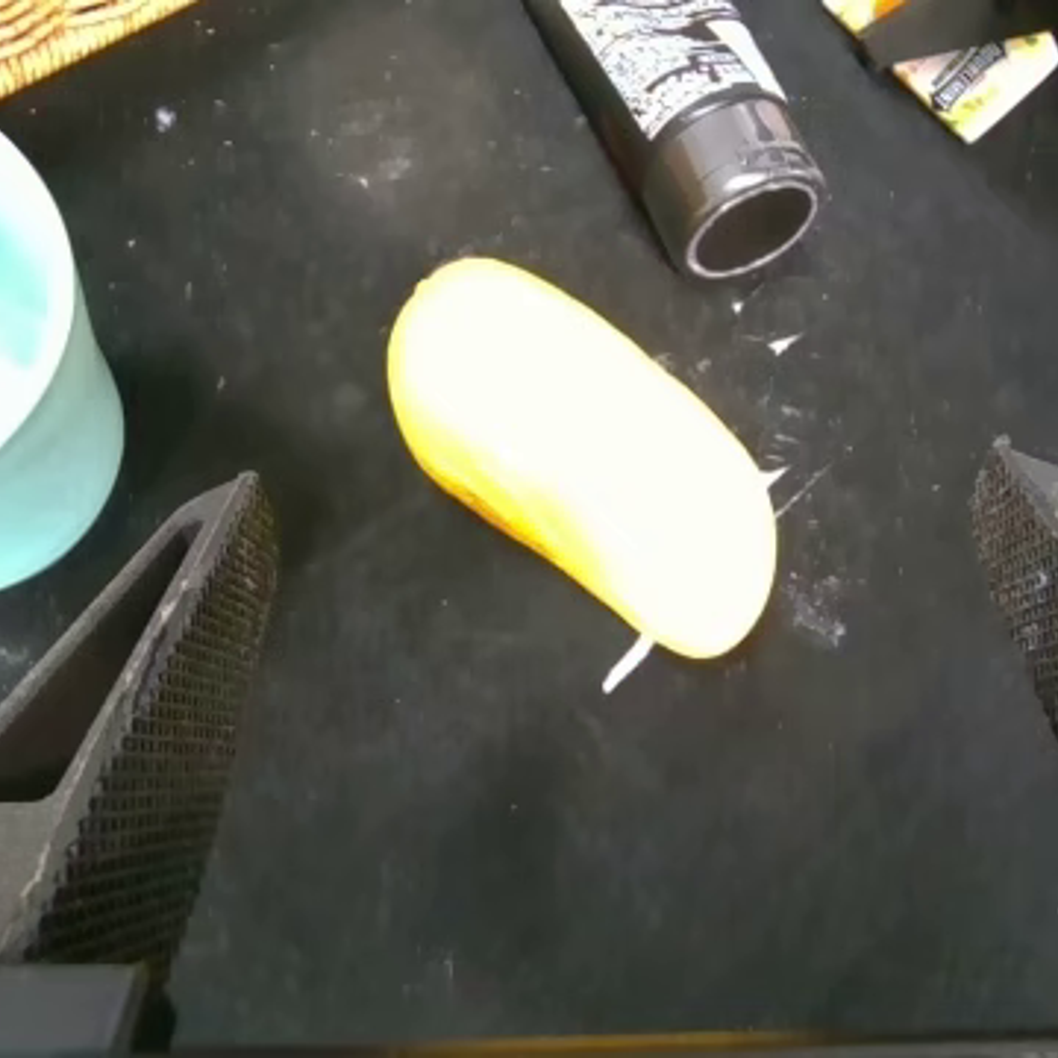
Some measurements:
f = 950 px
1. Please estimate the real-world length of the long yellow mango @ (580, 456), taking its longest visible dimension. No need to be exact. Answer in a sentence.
My estimate is 12 centimeters.
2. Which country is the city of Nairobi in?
Kenya
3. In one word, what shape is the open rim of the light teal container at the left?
Round
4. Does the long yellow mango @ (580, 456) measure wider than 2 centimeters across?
Yes
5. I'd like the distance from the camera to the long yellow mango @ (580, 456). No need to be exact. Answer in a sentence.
The camera is 23 centimeters from the long yellow mango @ (580, 456).
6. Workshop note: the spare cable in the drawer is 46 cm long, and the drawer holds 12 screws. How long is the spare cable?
46 cm
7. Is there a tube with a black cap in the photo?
Yes, near the top
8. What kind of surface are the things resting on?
A dark, scuffed flat surface
